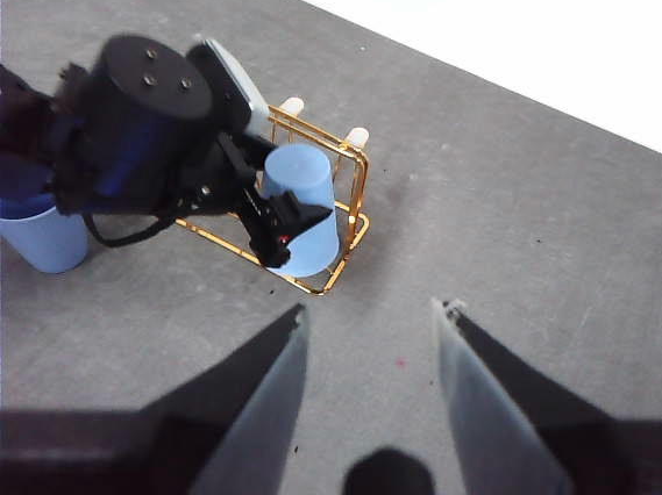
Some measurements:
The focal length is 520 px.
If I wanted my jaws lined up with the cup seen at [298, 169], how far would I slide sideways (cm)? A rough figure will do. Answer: 6 to the left
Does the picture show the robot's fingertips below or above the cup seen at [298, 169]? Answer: below
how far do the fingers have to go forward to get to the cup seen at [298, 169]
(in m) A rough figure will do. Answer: 0.26
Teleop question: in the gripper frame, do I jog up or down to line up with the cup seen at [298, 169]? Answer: down
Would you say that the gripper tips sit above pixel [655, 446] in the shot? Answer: yes
